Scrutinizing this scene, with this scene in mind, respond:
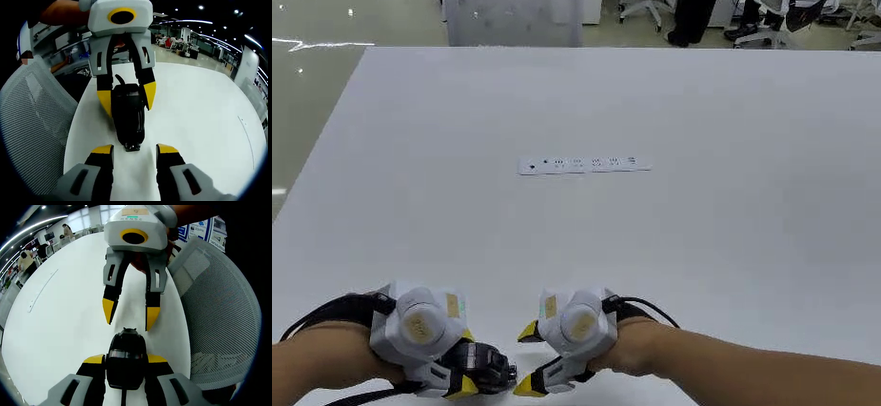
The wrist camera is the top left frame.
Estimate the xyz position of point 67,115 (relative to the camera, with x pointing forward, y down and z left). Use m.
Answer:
(0.194, 0.033, 0.188)

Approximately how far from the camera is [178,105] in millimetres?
211

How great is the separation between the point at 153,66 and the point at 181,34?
6148 millimetres

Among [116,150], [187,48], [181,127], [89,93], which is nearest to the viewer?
[116,150]

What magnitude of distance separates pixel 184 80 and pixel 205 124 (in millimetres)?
209

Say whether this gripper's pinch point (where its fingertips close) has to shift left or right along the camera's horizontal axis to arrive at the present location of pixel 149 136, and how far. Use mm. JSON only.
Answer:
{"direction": "right", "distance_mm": 23}

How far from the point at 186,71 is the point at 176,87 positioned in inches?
8.05

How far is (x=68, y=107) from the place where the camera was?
7.88 inches

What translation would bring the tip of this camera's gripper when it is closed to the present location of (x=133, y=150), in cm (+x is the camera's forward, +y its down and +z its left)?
(0.8, 1.7, 0.7)

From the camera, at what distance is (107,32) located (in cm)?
8.4

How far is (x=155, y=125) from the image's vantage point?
17.2cm

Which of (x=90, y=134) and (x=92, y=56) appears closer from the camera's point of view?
(x=92, y=56)

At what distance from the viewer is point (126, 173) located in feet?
0.353

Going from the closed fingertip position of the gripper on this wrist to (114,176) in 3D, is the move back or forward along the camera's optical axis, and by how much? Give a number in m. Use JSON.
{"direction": "back", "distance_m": 0.023}

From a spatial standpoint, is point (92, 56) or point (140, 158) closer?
point (92, 56)

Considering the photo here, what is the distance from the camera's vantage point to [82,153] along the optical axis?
0.412 feet

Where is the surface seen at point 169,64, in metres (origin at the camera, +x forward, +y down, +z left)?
(0.434, -0.221, -0.193)

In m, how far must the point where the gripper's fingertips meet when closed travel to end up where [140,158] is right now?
0.029

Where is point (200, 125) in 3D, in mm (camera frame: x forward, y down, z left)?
(162, 52, -154)

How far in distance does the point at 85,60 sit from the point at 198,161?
1117 mm

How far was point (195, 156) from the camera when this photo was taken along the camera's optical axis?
11.5cm

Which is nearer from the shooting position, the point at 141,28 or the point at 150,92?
the point at 141,28

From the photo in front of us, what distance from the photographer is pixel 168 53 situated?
3.375m

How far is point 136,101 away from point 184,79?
0.305 metres

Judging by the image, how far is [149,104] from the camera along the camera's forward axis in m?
0.142

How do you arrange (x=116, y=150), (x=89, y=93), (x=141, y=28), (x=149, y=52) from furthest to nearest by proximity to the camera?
1. (x=89, y=93)
2. (x=116, y=150)
3. (x=149, y=52)
4. (x=141, y=28)

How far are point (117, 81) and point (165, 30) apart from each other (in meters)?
6.190
